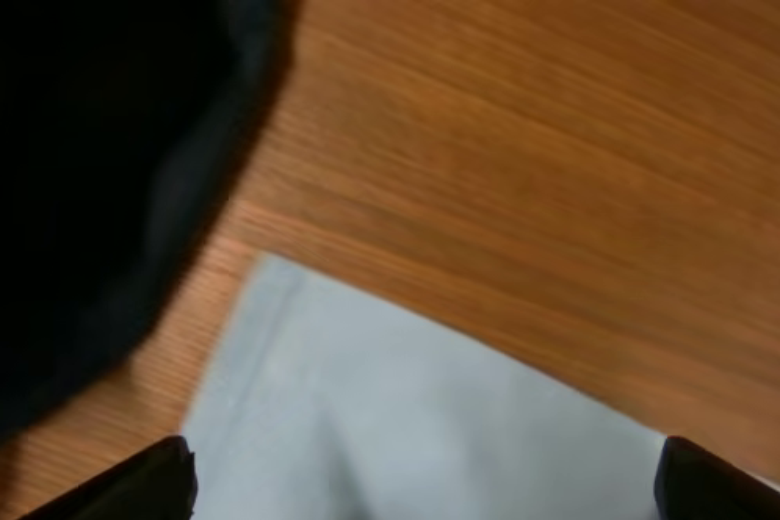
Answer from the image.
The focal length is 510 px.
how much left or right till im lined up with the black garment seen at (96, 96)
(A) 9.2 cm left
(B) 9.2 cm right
(A) 9.2 cm left
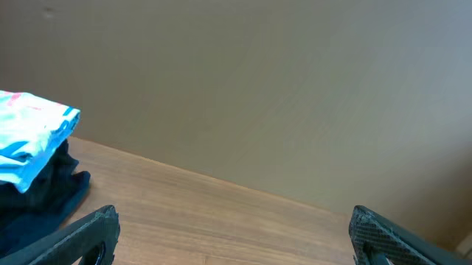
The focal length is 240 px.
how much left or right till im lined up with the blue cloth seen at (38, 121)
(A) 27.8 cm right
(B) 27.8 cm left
(B) 27.8 cm left
